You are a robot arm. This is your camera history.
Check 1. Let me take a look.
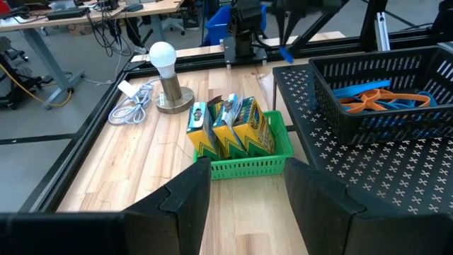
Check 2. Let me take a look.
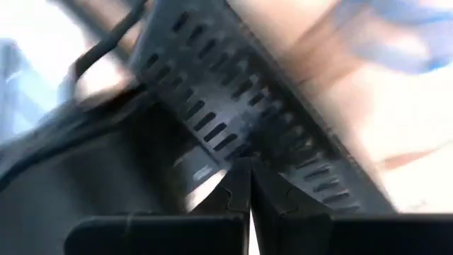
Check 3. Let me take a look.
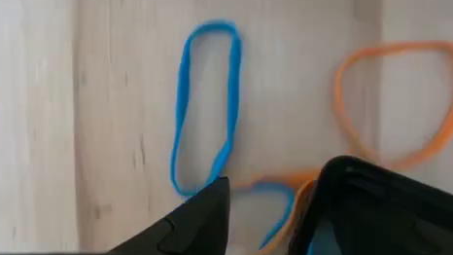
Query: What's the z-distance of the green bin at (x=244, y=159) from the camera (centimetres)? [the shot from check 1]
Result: 35.2 centimetres.
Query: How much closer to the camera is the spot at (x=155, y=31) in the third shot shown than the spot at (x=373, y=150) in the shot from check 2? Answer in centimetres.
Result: 4.4 centimetres.
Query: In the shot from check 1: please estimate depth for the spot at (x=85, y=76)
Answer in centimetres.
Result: 270.4 centimetres.
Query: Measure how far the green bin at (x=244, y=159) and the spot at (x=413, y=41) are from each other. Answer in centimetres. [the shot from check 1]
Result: 66.7 centimetres.
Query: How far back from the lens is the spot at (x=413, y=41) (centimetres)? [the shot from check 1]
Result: 65.8 centimetres.
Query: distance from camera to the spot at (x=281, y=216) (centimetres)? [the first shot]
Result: 32.9 centimetres.
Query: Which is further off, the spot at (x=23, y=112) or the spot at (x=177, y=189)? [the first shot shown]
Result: The spot at (x=23, y=112).
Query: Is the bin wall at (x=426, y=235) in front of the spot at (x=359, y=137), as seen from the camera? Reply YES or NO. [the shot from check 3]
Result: YES.
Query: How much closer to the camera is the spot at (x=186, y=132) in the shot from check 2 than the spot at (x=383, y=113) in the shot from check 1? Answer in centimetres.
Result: 3.6 centimetres.
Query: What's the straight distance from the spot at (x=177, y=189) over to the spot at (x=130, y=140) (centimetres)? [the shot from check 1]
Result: 46.3 centimetres.
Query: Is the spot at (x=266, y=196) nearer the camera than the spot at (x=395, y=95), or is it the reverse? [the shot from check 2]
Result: The spot at (x=266, y=196).
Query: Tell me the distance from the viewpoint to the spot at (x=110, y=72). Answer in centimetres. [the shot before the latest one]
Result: 23.4 centimetres.
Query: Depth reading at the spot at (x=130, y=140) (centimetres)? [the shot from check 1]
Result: 49.4 centimetres.
